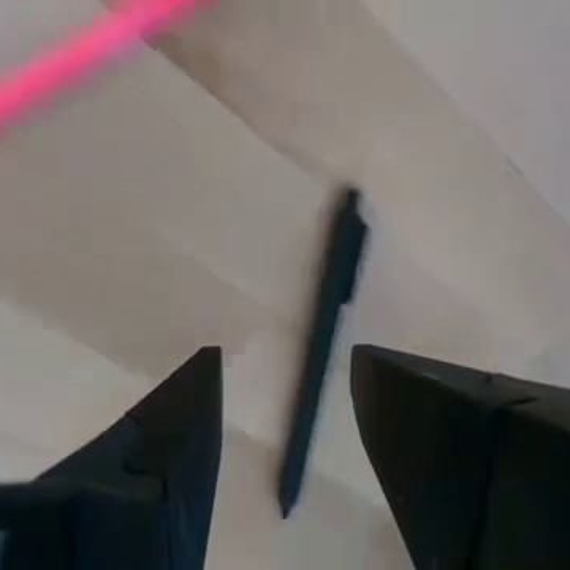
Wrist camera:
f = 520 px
Still short of the black pen at pixel (323, 349) after the jaws advance 180 millimeters straight ahead? Yes or no?

No.

From the wrist camera view, how far is the pink-red stick at pixel (18, 95) from the fingertips?

Approx. 116 millimeters.

Gripper needs to go left or right to reach the black pen at pixel (323, 349)?

Right.

